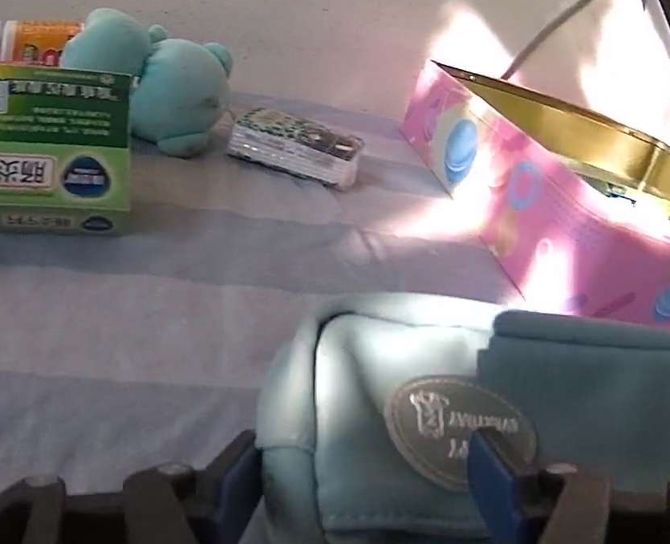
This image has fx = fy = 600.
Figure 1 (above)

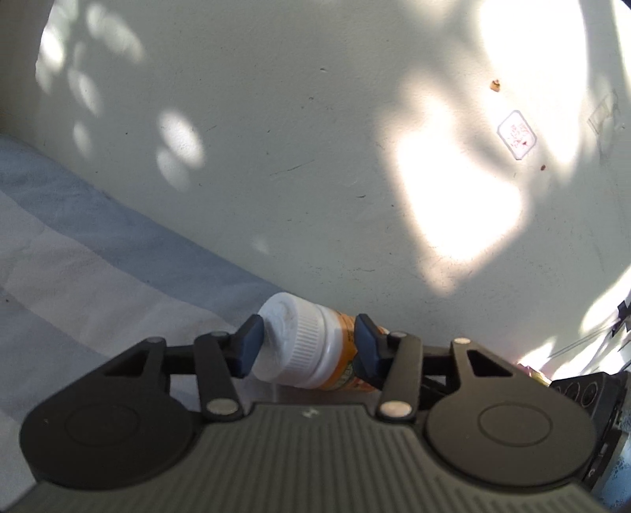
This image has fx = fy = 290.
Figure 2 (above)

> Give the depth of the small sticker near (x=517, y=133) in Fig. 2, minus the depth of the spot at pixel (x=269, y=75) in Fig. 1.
-35.4 cm
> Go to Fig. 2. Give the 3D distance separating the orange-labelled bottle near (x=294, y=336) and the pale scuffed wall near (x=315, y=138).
13.2 cm
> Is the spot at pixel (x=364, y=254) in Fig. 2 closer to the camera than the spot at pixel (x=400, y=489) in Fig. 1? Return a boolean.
false
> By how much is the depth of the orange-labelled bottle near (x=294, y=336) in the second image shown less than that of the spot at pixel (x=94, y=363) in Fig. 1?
6.3 cm
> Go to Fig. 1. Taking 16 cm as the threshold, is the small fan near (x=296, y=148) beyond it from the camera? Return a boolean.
true
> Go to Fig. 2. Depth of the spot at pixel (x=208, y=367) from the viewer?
7.8 cm
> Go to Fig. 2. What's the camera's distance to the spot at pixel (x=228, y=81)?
16.7 cm
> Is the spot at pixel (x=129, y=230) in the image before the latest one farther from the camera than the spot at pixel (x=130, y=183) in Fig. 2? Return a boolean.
true
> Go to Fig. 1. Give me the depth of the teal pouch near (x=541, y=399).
16.6 cm
